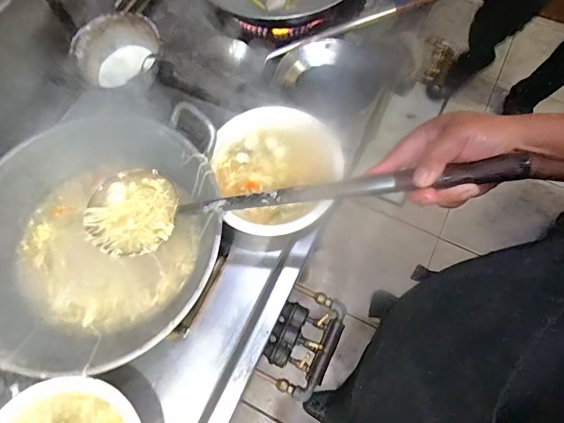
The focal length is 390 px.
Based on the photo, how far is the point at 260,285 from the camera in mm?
677

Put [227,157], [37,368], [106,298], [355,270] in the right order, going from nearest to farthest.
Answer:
[37,368], [106,298], [227,157], [355,270]

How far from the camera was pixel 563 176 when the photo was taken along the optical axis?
37.0cm

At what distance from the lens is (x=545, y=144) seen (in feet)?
1.181

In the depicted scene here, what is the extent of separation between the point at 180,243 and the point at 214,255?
8.7 cm

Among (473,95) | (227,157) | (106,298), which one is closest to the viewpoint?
(106,298)

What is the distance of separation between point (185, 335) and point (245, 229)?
19.9cm

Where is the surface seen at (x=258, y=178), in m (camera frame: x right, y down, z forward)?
(-0.040, -0.057, 0.666)

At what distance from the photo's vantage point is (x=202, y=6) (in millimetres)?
787

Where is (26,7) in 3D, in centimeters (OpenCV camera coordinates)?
(-44.1, -35.2, 67.8)

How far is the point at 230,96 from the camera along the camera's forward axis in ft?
2.524

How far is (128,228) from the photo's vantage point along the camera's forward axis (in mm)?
540

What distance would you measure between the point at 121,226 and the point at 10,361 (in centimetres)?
22.7

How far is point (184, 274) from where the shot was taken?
0.610 meters

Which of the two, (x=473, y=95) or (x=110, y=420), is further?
(x=473, y=95)

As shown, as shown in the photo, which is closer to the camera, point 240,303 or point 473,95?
point 240,303

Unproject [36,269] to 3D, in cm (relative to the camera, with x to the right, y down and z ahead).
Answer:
(-39.9, 9.4, 63.9)

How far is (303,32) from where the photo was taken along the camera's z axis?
847mm

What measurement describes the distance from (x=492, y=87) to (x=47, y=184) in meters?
1.804

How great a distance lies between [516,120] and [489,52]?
1.725 meters

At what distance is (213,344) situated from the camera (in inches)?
25.47

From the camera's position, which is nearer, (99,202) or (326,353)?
(99,202)

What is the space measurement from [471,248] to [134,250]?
1.285 m
